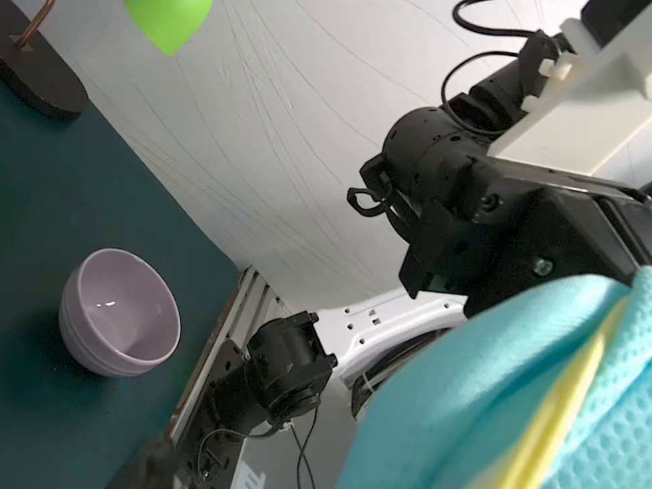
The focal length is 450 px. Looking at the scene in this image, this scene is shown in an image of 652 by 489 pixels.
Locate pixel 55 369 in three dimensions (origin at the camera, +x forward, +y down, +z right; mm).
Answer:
(374, 100, -234)

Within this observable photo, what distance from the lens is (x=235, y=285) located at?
2.343 ft

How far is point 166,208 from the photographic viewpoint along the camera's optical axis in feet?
2.16

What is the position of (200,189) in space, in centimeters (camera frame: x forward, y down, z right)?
(74.4, -8.9, -21.7)

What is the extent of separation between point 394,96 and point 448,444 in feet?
2.18

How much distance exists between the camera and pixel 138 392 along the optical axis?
0.44m

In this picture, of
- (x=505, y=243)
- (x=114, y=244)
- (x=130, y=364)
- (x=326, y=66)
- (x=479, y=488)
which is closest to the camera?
(x=479, y=488)

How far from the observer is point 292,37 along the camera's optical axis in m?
0.66

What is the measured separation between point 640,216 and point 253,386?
0.39 m

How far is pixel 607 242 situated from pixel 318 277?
2.093ft

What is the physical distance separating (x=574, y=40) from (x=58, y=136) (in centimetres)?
56.4

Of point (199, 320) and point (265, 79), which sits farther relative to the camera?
point (265, 79)

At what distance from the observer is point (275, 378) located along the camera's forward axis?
465 millimetres

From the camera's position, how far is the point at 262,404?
1.592 feet

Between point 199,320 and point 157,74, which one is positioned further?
point 157,74

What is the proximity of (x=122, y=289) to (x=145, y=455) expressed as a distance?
0.39 meters

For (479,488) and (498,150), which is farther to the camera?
(498,150)

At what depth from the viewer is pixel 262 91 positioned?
687 mm

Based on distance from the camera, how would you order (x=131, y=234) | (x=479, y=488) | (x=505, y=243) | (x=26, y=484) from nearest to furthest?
(x=479, y=488) < (x=505, y=243) < (x=26, y=484) < (x=131, y=234)

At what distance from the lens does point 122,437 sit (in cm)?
39.9

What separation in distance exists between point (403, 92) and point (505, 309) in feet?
2.13

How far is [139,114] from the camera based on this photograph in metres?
0.70

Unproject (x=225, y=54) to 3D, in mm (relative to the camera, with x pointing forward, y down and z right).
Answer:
(669, -279, -158)
